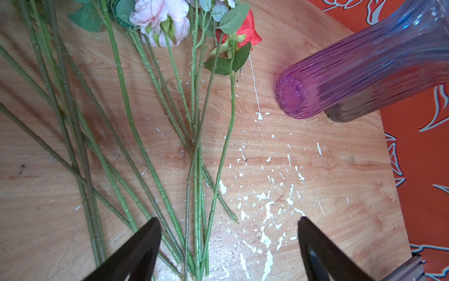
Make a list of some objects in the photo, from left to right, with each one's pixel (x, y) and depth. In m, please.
pink artificial flower: [149, 15], 0.187 m
red artificial rose: [248, 27], 0.259 m

